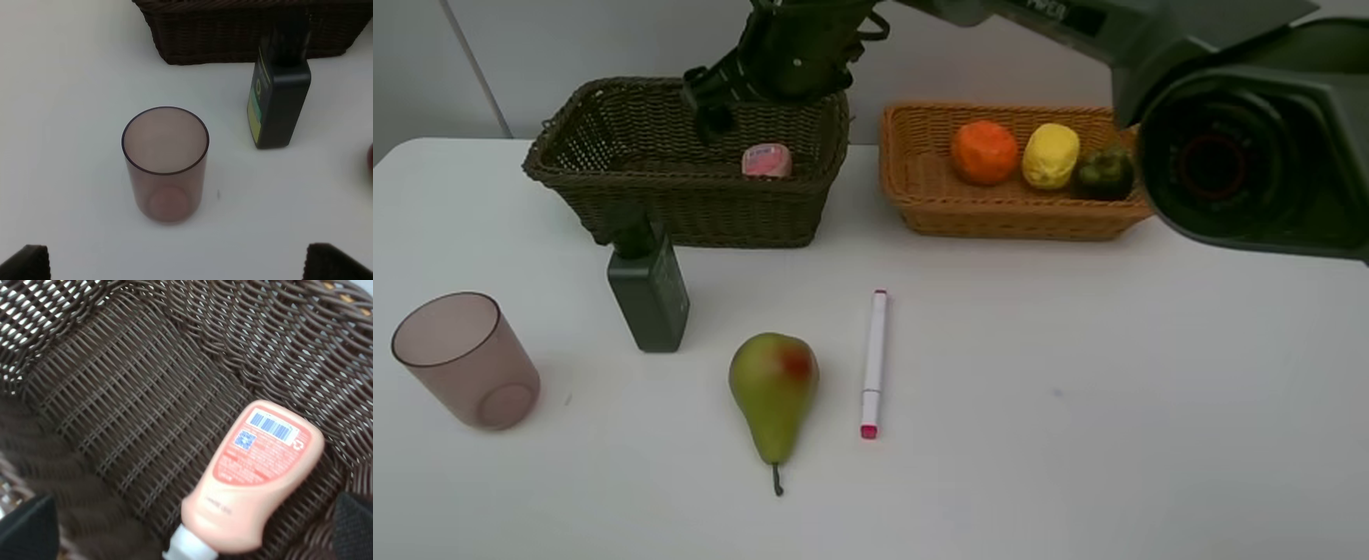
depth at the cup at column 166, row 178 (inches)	12.4
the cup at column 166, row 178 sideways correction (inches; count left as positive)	+0.1
